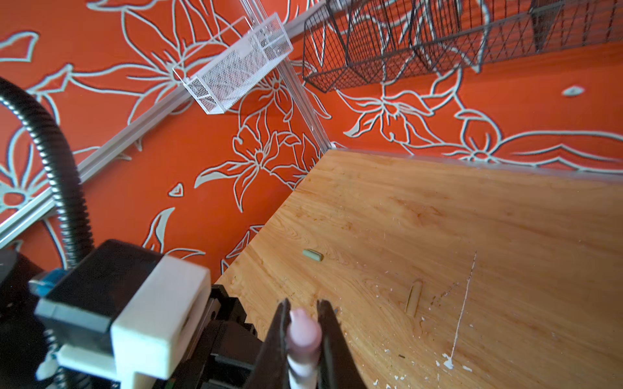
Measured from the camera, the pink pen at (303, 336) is 72 mm away.
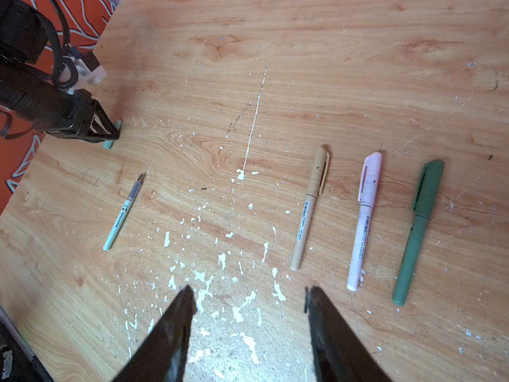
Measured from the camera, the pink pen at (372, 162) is 264 mm away.
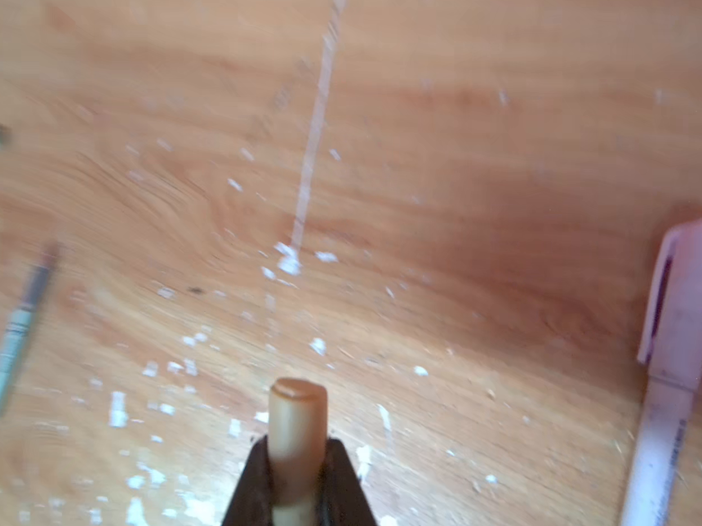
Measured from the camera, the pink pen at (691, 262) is 138 mm away.
